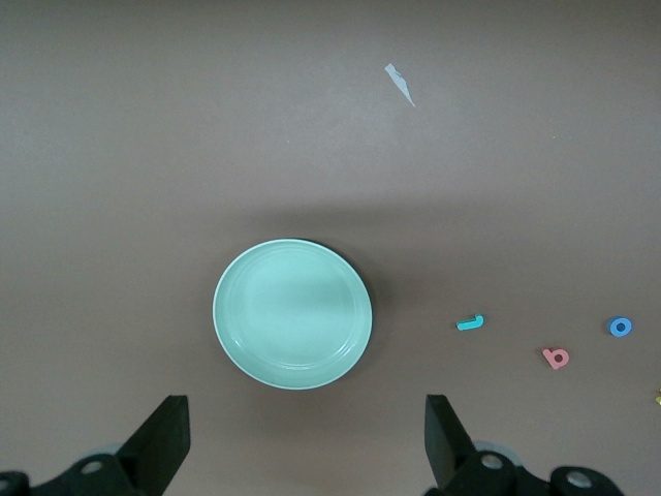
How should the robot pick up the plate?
Grip it gently by the rim and keep it level while lifting.
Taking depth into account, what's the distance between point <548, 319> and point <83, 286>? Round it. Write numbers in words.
Sixty-one centimetres.
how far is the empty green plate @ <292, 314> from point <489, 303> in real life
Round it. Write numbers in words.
Twenty-five centimetres.
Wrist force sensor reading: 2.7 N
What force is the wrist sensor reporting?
The wrist force sensor is reporting 2.7 N.
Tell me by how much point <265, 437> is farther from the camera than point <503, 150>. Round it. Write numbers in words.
Ten centimetres.
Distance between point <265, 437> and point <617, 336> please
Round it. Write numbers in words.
Forty-eight centimetres.
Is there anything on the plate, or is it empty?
It is empty.
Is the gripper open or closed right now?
The gripper is open, with its two fingers spread wide apart.
